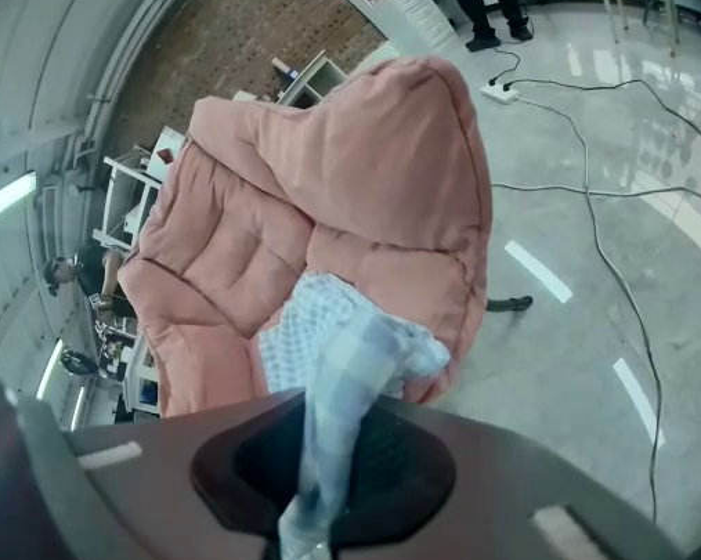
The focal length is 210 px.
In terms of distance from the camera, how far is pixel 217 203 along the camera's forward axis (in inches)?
18.54

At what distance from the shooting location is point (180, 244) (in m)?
0.460

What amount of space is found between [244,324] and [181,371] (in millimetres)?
192

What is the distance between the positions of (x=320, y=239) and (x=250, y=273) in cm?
23.2

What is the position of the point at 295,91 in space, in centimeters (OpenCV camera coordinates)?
(-46.6, -170.2, 143.8)

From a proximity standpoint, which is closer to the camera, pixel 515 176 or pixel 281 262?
pixel 281 262

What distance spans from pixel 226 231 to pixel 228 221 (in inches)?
1.12

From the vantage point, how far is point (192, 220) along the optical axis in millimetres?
456

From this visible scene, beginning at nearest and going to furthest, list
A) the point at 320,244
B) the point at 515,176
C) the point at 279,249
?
the point at 320,244 → the point at 279,249 → the point at 515,176

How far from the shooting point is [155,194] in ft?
5.038

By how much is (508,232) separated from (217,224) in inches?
34.05

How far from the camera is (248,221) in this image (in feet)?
1.560

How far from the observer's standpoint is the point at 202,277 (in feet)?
1.636

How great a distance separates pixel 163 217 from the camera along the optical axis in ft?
1.414

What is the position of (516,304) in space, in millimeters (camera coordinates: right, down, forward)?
(453, 66, 484)

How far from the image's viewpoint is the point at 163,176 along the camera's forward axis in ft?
4.672

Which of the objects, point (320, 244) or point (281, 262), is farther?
point (281, 262)
